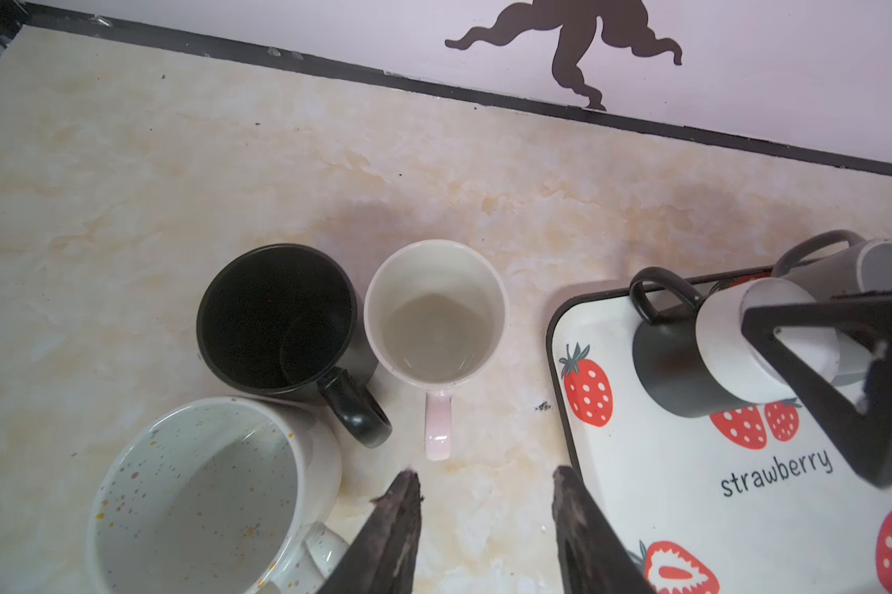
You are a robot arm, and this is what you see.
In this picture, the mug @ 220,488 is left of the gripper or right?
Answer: Easy: left.
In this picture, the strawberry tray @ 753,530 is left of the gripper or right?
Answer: Easy: right.
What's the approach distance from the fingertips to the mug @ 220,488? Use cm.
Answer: Roughly 9.2 centimeters.
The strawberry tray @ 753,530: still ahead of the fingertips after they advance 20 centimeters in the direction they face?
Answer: no
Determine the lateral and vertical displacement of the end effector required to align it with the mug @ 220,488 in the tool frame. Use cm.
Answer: It's 17.3 centimeters left and 12.3 centimeters down.
